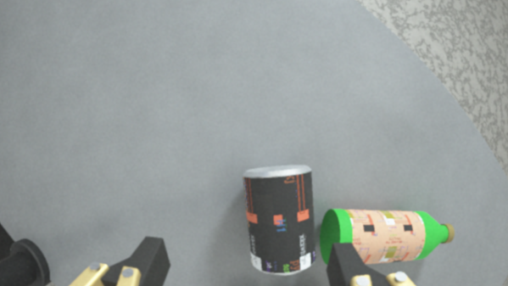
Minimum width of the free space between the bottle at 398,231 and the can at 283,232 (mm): 16
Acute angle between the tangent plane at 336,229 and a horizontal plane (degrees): 89
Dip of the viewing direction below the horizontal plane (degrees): 86
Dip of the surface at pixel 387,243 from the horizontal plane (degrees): 4
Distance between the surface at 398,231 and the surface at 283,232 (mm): 141
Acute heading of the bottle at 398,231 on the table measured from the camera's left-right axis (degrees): 6
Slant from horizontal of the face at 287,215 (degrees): 2
